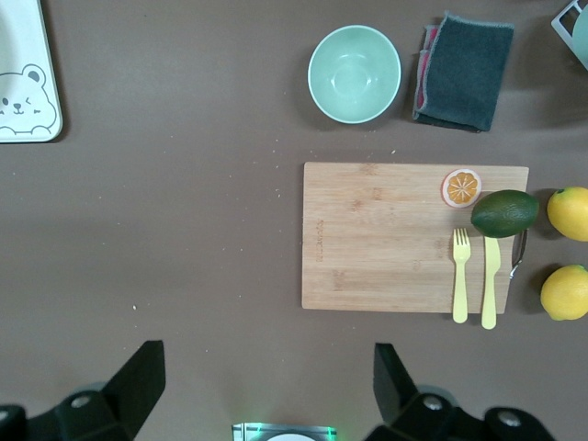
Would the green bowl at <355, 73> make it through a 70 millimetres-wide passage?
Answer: No.
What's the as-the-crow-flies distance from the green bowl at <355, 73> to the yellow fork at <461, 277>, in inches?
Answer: 13.7 inches.
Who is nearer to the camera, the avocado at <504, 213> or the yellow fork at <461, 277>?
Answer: The avocado.
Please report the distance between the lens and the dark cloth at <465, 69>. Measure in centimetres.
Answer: 48.0 centimetres.
